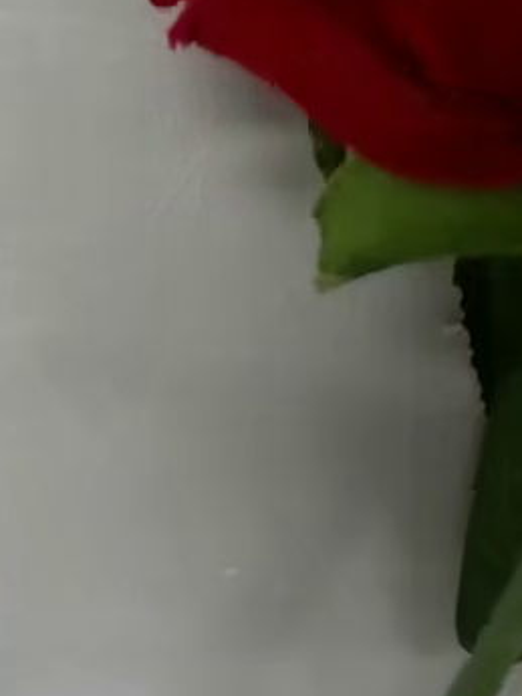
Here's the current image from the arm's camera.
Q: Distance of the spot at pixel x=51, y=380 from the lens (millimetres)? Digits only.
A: 97
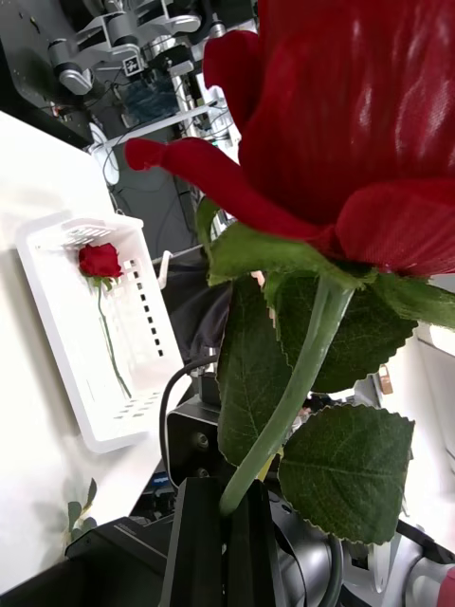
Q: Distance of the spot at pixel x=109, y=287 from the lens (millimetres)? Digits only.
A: 772
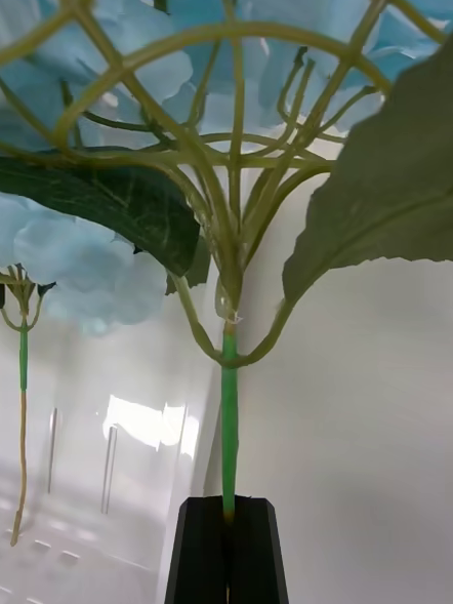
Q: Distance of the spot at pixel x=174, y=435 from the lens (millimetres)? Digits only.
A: 278
